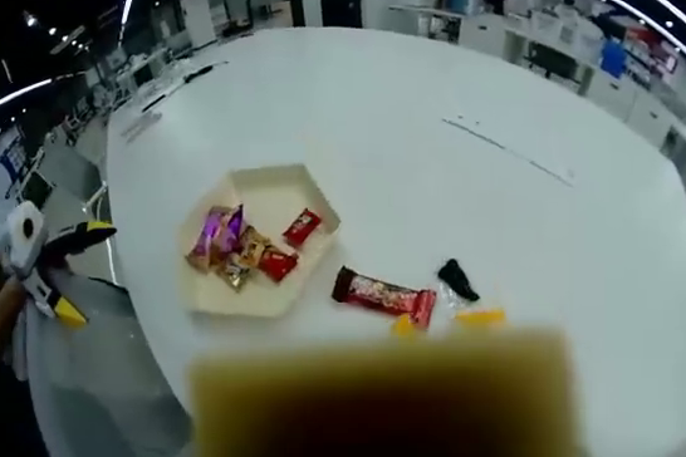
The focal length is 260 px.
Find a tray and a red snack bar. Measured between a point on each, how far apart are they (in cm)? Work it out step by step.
Tray: at (275, 193), depth ≈ 32.8 cm
Red snack bar: at (367, 291), depth ≈ 24.5 cm
Difference in the image plane ≈ 16.5 cm
Depth difference = 32.8 - 24.5 = 8.3 cm
Total distance = √(difference in the image plane² + depth difference²) = √(16.5² + 8.3²) = 18.5 cm
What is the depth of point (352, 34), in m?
0.90
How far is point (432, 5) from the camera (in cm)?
175.5
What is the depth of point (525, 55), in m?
2.11
